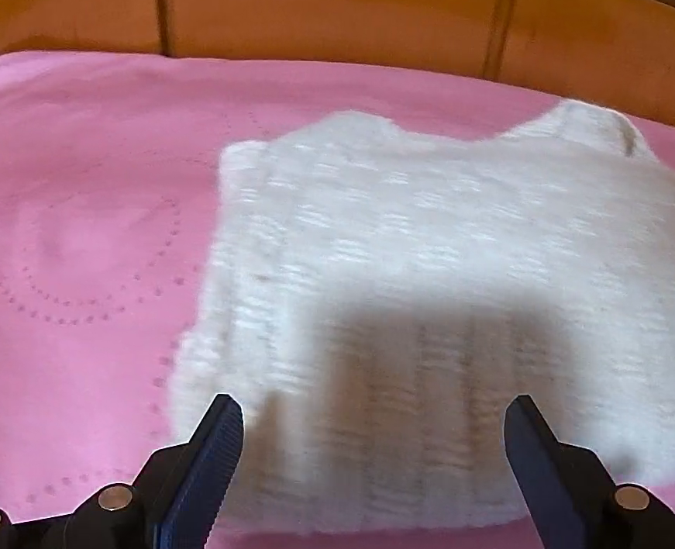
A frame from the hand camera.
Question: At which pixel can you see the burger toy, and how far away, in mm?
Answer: not in frame

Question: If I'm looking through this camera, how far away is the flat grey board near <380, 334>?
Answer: no flat grey board visible

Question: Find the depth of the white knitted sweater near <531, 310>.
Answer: around 171 mm

